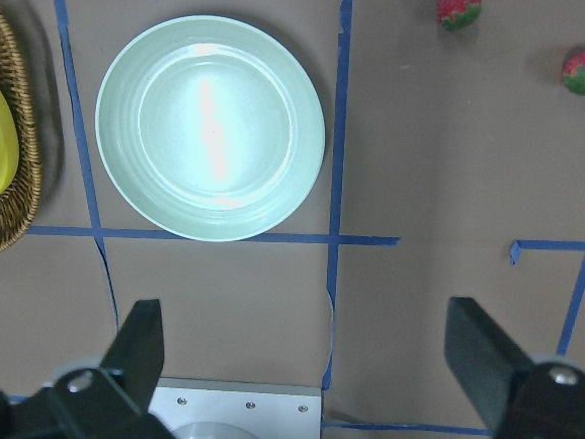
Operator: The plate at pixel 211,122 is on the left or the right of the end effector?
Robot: left
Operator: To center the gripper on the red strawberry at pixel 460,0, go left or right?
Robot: right
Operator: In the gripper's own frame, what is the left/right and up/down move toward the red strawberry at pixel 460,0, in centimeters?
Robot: 12.2 cm right; 13.8 cm up
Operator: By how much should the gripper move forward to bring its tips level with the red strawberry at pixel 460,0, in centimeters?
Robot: 21.9 cm
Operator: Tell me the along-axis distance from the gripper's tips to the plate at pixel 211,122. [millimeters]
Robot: 269 mm
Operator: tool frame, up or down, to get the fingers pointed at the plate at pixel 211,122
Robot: up
